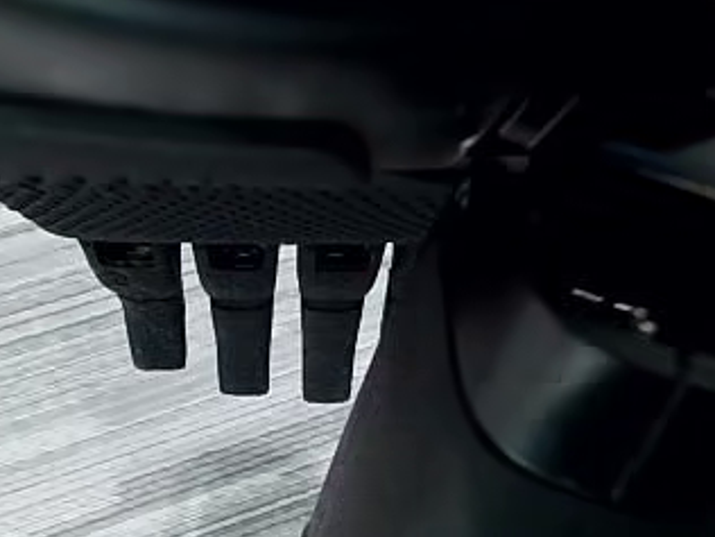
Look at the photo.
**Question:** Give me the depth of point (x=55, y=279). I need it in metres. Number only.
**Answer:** 0.568

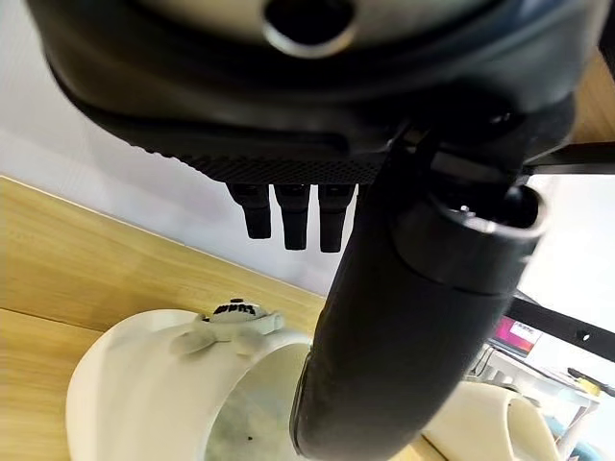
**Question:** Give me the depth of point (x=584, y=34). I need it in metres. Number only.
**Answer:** 0.040

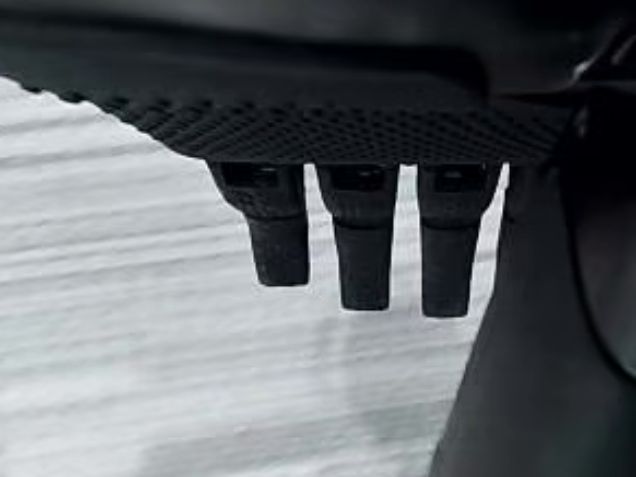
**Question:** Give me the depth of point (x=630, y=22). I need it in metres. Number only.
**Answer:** 0.052

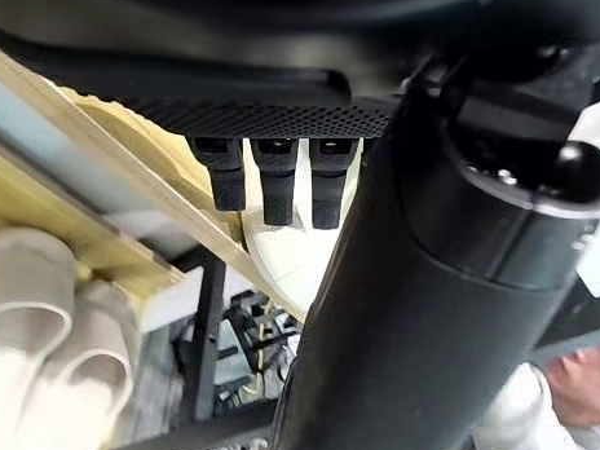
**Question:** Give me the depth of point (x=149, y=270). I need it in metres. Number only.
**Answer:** 0.488

